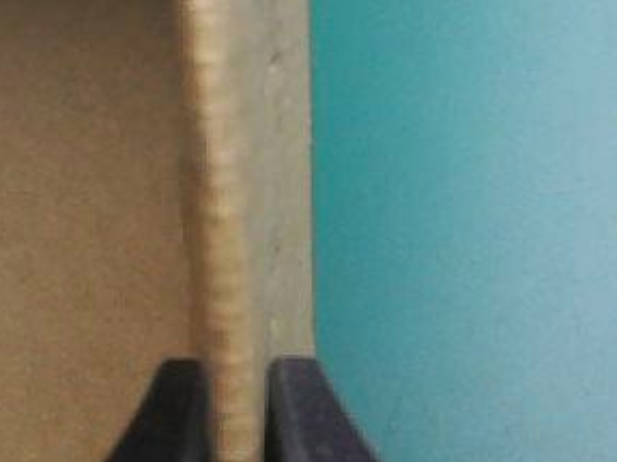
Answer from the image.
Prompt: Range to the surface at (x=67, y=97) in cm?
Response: 20.6 centimeters

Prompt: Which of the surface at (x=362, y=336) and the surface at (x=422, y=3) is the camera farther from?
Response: the surface at (x=422, y=3)

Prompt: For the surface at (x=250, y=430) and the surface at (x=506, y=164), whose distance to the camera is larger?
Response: the surface at (x=506, y=164)

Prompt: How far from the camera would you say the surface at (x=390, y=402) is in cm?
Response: 46.5 centimeters

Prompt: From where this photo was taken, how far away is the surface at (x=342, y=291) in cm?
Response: 49.4 centimeters

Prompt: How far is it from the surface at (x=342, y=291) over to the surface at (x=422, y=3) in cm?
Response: 16.8 centimeters

